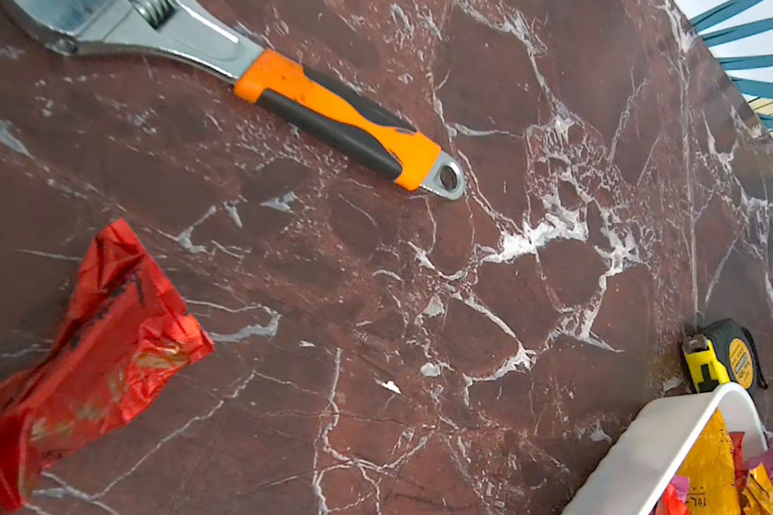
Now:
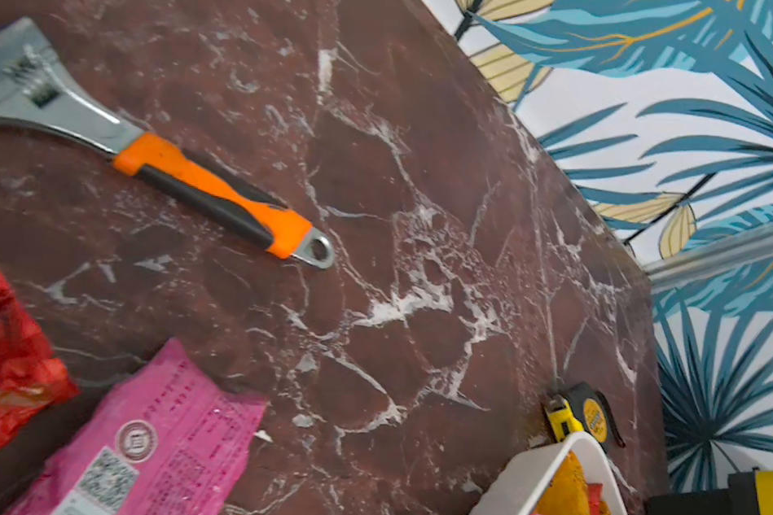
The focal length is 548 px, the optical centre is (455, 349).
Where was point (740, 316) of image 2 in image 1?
out of view
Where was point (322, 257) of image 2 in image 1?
[452, 186]
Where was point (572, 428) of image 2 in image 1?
[715, 373]
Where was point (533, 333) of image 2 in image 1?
[674, 261]
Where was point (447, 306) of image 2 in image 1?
[582, 234]
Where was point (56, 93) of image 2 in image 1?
[172, 11]
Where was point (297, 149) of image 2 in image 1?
[424, 56]
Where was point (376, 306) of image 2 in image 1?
[507, 239]
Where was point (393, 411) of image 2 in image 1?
[522, 356]
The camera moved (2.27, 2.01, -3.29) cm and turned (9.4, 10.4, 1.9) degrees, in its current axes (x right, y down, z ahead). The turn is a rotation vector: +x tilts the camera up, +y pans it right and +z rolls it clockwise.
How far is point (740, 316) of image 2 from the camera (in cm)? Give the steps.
In image 1: out of view, so can't triangulate
Estimated depth ≈ 84.7 cm
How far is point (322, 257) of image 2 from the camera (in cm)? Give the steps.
In image 1: (452, 186)
Lens distortion: small, but non-square pixels can throw off triangulation
Estimated depth ≈ 33.4 cm
